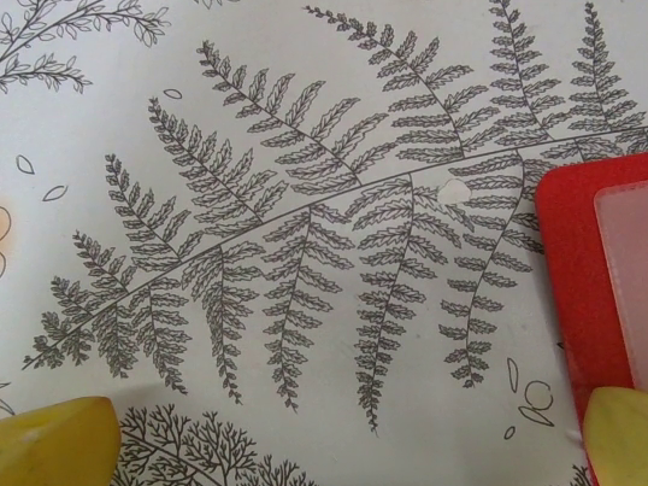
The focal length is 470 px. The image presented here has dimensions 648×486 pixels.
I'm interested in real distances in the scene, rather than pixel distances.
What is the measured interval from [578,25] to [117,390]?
0.139m

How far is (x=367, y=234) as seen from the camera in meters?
0.108

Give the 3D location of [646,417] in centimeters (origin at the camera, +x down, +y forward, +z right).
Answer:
(2.9, 7.4, 5.3)

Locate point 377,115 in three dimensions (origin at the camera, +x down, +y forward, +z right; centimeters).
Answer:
(-3.1, 11.3, 1.3)

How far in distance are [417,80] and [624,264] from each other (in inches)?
2.46

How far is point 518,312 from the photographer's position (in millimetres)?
100

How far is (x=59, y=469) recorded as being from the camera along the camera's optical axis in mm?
78

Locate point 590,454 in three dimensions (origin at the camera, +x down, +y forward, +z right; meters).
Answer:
(0.041, 0.089, 0.053)

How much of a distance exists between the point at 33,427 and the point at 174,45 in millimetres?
94

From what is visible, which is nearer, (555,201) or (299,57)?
(555,201)

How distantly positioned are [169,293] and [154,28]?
7.1 cm

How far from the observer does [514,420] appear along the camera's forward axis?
96mm

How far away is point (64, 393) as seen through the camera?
0.111 m

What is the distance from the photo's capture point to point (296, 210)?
11.1cm

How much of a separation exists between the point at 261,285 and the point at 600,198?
0.076m

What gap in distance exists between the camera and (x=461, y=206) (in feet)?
0.347

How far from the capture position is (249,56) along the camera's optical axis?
0.395 feet

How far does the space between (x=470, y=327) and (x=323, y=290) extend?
0.109ft

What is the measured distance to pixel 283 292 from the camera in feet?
0.354

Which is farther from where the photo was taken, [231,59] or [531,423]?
[231,59]
